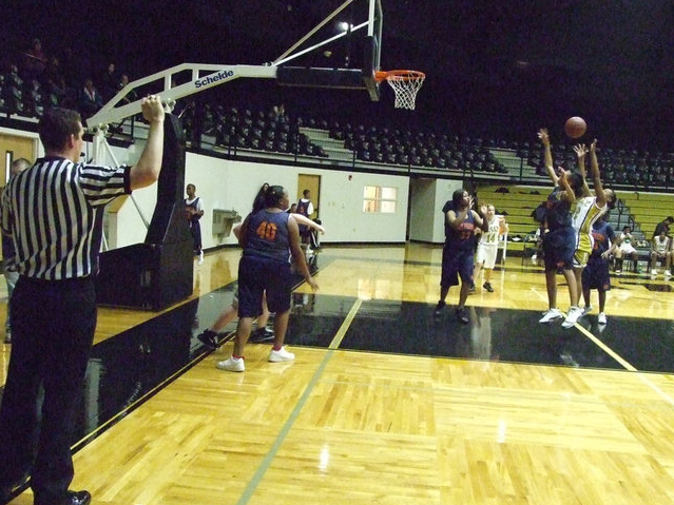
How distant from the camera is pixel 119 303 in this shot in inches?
330

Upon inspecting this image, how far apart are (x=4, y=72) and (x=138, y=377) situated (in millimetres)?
9165

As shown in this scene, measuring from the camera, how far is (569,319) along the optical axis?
28.4ft

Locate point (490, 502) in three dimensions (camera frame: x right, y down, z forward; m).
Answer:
(0.78, 1.26, 3.39)

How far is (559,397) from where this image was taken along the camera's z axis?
537 centimetres

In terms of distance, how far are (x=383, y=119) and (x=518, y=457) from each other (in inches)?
911

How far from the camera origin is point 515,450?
13.6 feet

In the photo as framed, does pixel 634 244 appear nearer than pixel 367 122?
Yes

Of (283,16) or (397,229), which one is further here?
(397,229)

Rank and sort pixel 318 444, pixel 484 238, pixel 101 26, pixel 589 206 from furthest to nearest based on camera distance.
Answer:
pixel 101 26 > pixel 484 238 > pixel 589 206 > pixel 318 444

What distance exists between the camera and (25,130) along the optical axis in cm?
1120

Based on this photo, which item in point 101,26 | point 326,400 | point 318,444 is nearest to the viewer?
point 318,444

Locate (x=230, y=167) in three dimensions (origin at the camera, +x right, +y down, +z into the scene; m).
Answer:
(-3.04, -2.44, 19.45)

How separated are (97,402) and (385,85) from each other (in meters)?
21.7

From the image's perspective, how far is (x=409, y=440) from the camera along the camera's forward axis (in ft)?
14.0

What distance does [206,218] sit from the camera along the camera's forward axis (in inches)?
690

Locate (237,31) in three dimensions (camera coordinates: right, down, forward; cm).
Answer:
(-293, -655, 2023)

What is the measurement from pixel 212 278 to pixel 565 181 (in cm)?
633

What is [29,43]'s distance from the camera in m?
15.3

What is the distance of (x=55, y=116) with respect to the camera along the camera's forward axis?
3021 millimetres

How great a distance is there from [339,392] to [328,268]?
9.56 meters

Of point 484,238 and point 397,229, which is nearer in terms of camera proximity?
point 484,238

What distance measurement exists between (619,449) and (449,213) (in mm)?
4456
